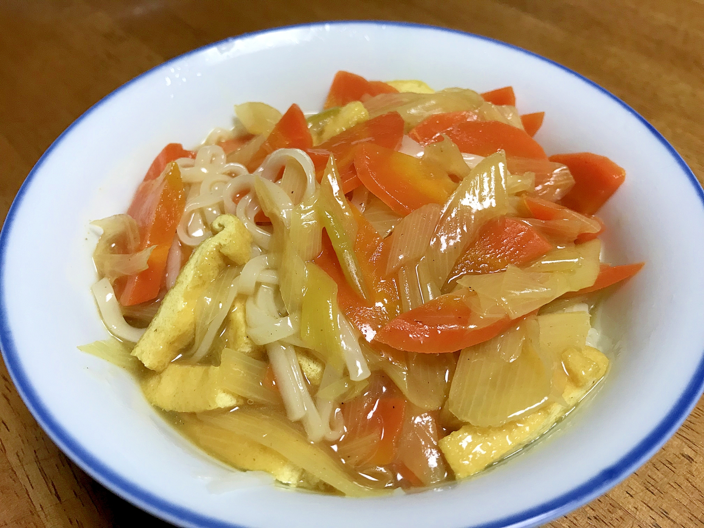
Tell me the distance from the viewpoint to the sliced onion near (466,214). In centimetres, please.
17.0 cm
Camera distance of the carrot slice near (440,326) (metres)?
0.156 m
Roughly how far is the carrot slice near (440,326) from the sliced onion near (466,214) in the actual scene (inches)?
1.4 in
